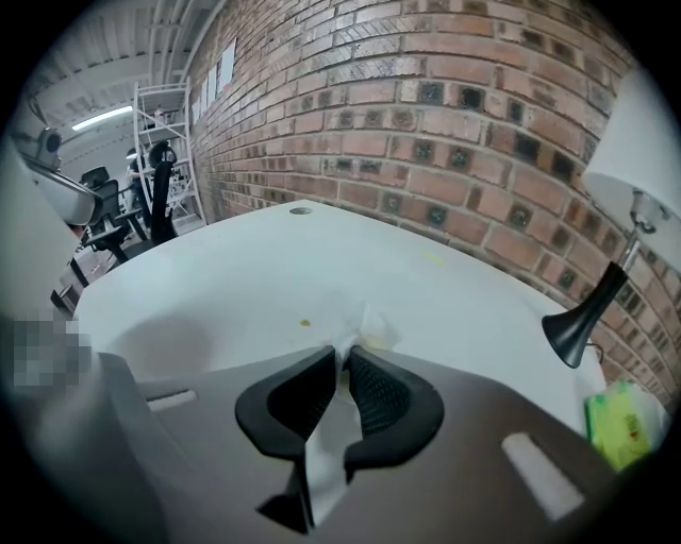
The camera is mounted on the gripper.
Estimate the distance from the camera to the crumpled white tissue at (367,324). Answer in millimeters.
134 mm
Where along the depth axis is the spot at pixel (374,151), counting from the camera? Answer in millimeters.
303 mm
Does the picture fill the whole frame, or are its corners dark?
The corners are dark
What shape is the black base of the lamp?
It is a flared cone, narrow at one end and widening at the other.
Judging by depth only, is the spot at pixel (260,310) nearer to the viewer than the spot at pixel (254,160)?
Yes
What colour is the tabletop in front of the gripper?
White
